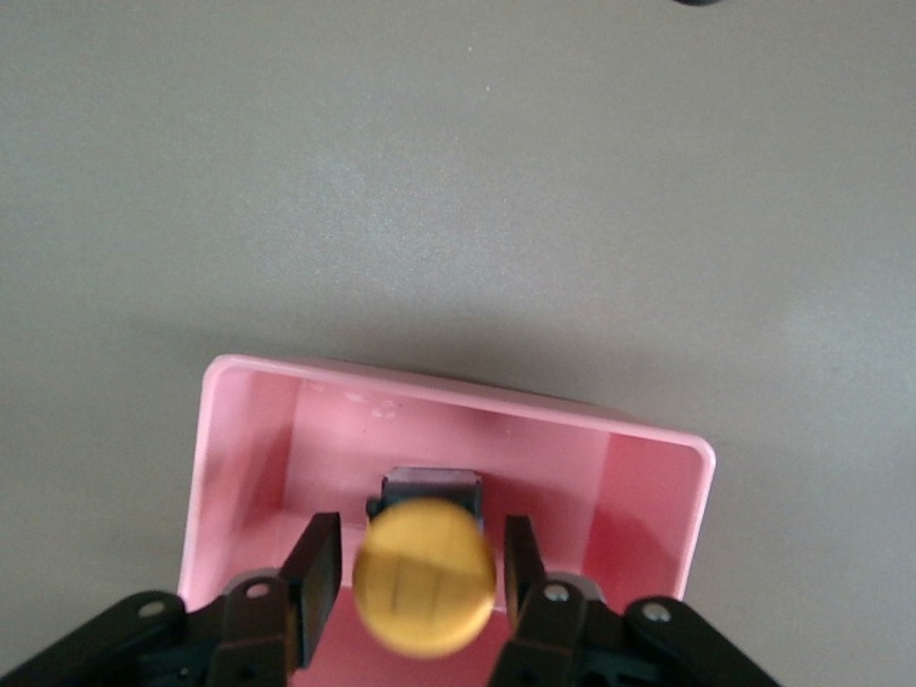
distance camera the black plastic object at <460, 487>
Around 20.4 cm.
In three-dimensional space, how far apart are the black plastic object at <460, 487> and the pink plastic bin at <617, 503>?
Around 6.1 cm.
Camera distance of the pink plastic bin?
Around 21.2 cm.
